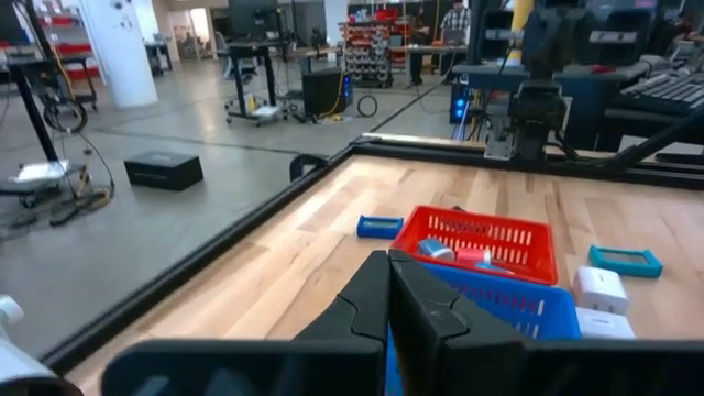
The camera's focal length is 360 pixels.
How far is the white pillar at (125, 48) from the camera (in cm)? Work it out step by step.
Physical span ≈ 63.6 cm
Endpoints: (97, 57), (143, 44)
Span in the image = sqrt((143 - 97)^2 + (57 - 44)^2) = 48 px
Distance from the camera = focal length * physical span / span in the image = 360 * 63.6 / 48 = 477.0 cm
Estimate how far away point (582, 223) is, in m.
0.504
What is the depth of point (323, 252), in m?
0.463
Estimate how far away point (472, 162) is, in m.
0.723
